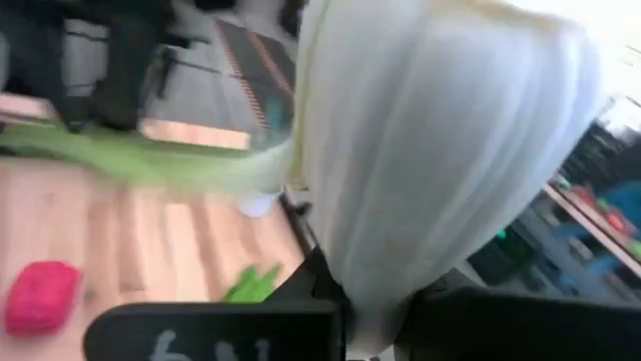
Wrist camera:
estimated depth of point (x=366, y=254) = 6.8 cm.
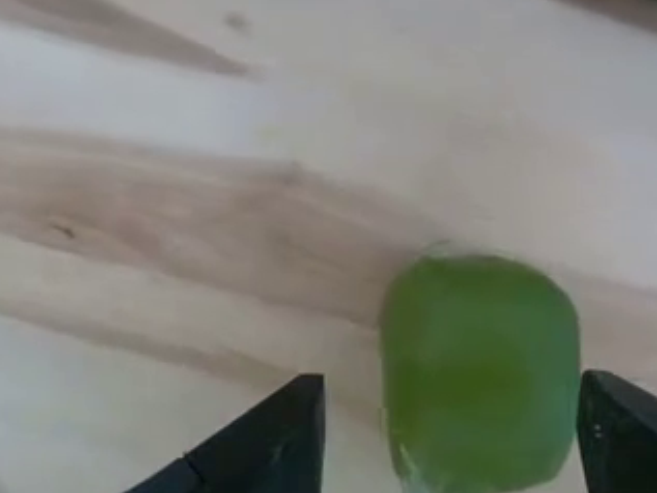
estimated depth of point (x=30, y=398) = 15.7 cm.
